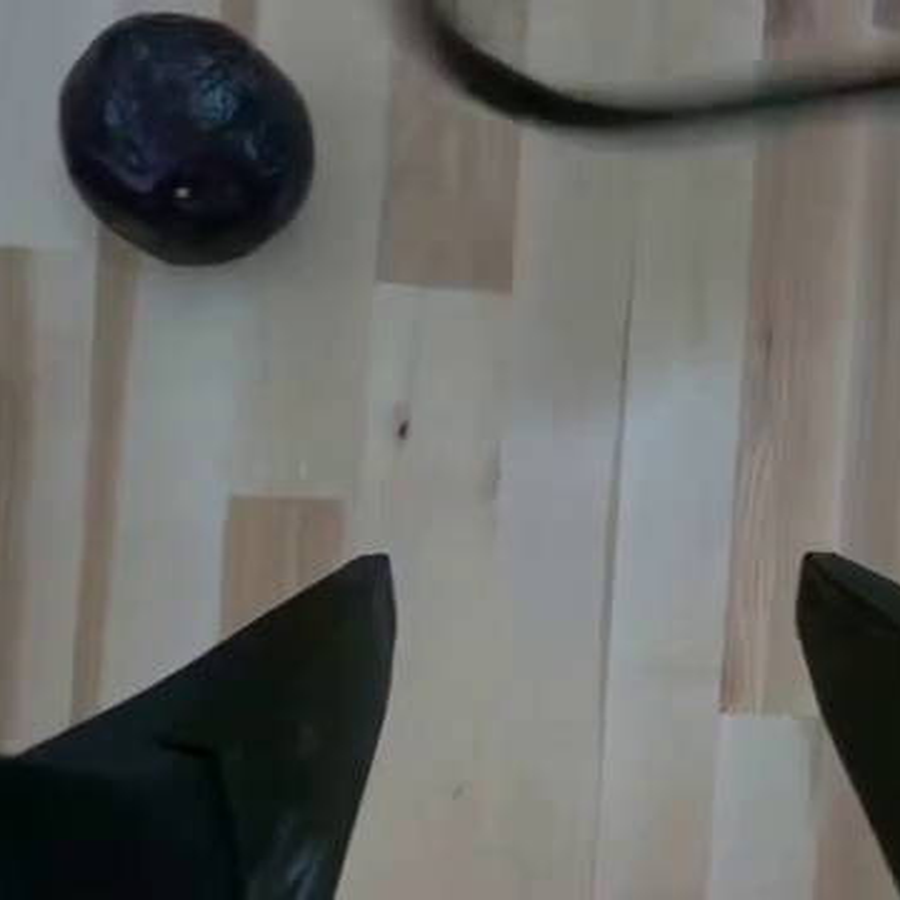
fingertip-to-dark purple round lateral offset: left 0.10m
Image up/down needed from the tool axis for the dark purple round: up
